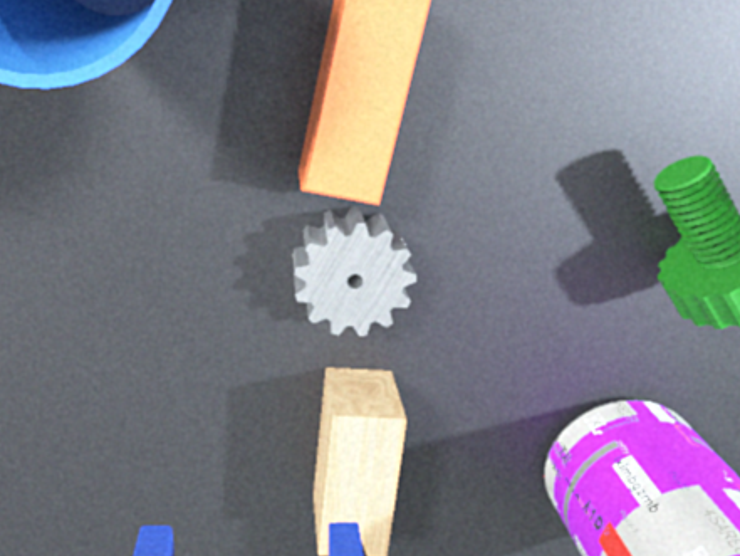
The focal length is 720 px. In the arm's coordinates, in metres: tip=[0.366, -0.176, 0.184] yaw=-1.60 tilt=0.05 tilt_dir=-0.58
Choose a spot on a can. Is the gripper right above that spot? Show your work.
Can: pixel (682, 540)
Going straight down, the gripper lands at: (261, 250)
Gap right in the image ≈ 0.135 m
Gap up in the image ≈ -0.076 m
Image right, in the arm's axes = (cos(yaw), sin(yaw)) = (cos(-1.60), sin(-1.60)) = (-0.029, -1.000)
Image up, in the arm's axes = (-sin(yaw), cos(yaw)) = (1.000, -0.029)
Move = gap right · image right + gap up · image up = 0.135 · (-0.029, -1.000) + (-0.076) · (1.000, -0.029) = (-0.080, -0.133) m
New position = tip + move = (0.366, -0.176) + (-0.080, -0.133) = (0.286, -0.309) m
Length of the move = √((-0.080)² + (-0.133)²) = 0.155 m
Lined up (within 0.02 m)? 0.155 ≥ 0.02, so no
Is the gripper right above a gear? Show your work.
Gear: pixel (344, 259)
Going straight down, the gripper lands at: (261, 250)
Gap right in the image ≈ 0.030 m
Gap up in the image ≈ 0.003 m
Image right, in the arm's axes = (cos(yaw), sin(yaw)) = (cos(-1.60), sin(-1.60)) = (-0.029, -1.000)
Image up, in the arm's axes = (-sin(yaw), cos(yaw)) = (1.000, -0.029)
Move = gap right · image right + gap up · image up = 0.030 · (-0.029, -1.000) + 0.003 · (1.000, -0.029) = (0.002, -0.030) m
New position = tip + move = (0.366, -0.176) + (0.002, -0.030) = (0.368, -0.206) m
Length of the move = √(0.002² + (-0.030)²) = 0.030 m
Lined up (within 0.02 m)? 0.030 ≥ 0.02, so no
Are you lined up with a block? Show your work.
Block: pixel (361, 89)
Going straight down, the gripper lands at: (261, 250)
Gap right in the image ≈ 0.035 m
Gap up in the image ≈ 0.065 m
Image right, in the arm's axes = (cos(yaw), sin(yaw)) = (cos(-1.60), sin(-1.60)) = (-0.029, -1.000)
Image up, in the arm's axes = (-sin(yaw), cos(yaw)) = (1.000, -0.029)
Move = gap right · image right + gap up · image up = 0.035 · (-0.029, -1.000) + 0.065 · (1.000, -0.029) = (0.064, -0.037) m
New position = tip + move = (0.366, -0.176) + (0.064, -0.037) = (0.430, -0.213) m
Length of the move = √(0.064² + (-0.037)²) = 0.074 m
Lined up (within 0.02 m)? 0.074 ≥ 0.02, so no
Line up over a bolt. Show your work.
Bolt: pixel (727, 252)
Going straight down, the gripper lands at: (261, 250)
Gap right in the image ≈ 0.164 m
Gap up in the image ≈ 0.005 m
Image right, in the arm's axes = (cos(yaw), sin(yaw)) = (cos(-1.60), sin(-1.60)) = (-0.029, -1.000)
Image up, in the arm's axes = (-sin(yaw), cos(yaw)) = (1.000, -0.029)
Move = gap right · image right + gap up · image up = 0.164 · (-0.029, -1.000) + 0.005 · (1.000, -0.029) = (0.000, -0.164) m
New position = tip + move = (0.366, -0.176) + (0.000, -0.164) = (0.366, -0.340) m
Length of the move = √(0.000² + (-0.164)²) = 0.164 m
Already lined up (within 0.02 m)? 0.164 ≥ 0.02, so no
